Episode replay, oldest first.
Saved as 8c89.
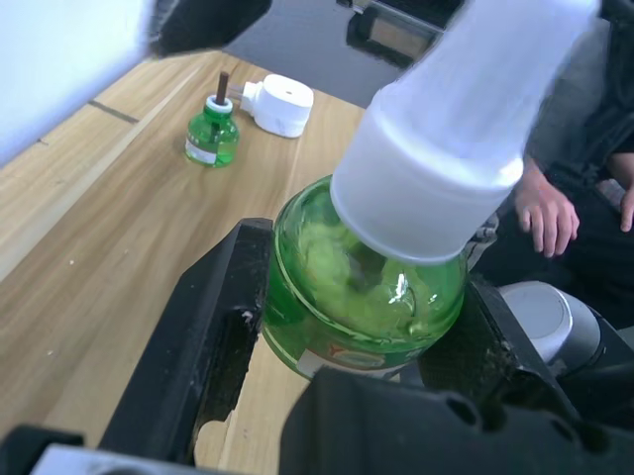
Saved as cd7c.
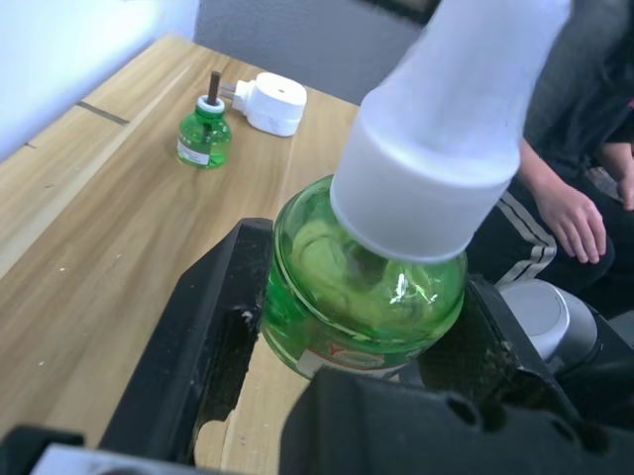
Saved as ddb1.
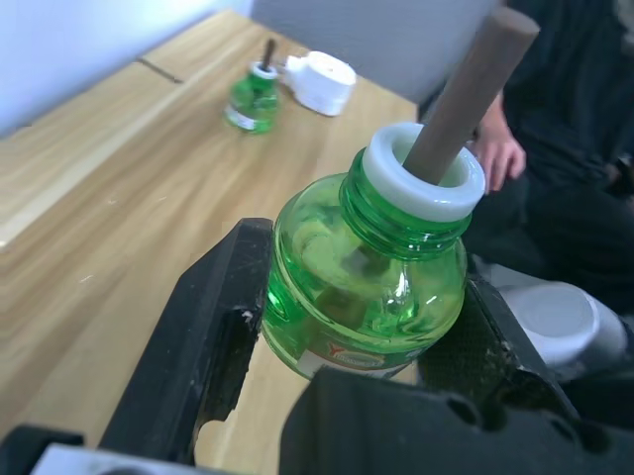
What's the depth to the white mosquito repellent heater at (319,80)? 40.2 centimetres.
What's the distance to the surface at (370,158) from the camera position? 6.3 centimetres.
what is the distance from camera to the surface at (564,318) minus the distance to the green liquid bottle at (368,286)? 27.6 centimetres.
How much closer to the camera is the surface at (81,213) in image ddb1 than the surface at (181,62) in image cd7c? 18.9 centimetres.
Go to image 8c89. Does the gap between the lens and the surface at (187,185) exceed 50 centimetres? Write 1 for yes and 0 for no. 0
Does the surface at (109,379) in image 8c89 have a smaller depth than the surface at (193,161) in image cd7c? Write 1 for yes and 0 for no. 1
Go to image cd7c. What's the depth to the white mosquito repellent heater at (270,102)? 39.3 centimetres.
